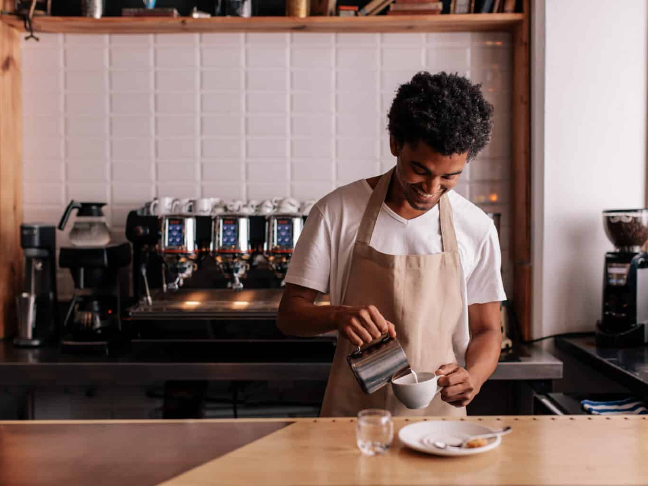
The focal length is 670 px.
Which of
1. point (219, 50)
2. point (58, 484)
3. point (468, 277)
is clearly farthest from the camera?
point (219, 50)

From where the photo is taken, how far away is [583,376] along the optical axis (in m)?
3.01

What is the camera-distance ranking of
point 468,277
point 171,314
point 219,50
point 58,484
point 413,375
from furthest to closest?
point 219,50 → point 171,314 → point 468,277 → point 413,375 → point 58,484

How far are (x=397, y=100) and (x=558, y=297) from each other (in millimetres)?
1659

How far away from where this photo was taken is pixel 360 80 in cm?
324

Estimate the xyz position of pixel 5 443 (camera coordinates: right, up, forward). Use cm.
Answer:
(-68, -43, 146)

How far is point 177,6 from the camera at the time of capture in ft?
10.8

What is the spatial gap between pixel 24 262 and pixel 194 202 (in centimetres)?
88

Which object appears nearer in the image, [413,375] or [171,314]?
[413,375]

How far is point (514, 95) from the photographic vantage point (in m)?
3.18

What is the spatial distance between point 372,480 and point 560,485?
1.08 ft

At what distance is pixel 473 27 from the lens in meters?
3.16

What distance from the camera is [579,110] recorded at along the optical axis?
2.90 m

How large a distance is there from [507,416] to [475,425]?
172 millimetres

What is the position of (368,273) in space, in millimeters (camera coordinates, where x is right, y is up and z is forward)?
(122, -84, 1823)

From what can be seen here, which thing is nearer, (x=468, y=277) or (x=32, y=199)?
(x=468, y=277)

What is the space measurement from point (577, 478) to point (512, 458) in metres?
0.13

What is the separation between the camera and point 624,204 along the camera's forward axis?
291cm

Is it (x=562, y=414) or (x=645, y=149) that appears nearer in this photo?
(x=562, y=414)

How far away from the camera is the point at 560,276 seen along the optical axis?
2943 millimetres

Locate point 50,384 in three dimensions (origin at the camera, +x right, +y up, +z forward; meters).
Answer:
(-1.05, -0.55, 2.61)

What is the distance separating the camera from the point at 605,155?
2.91m

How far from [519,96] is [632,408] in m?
1.56
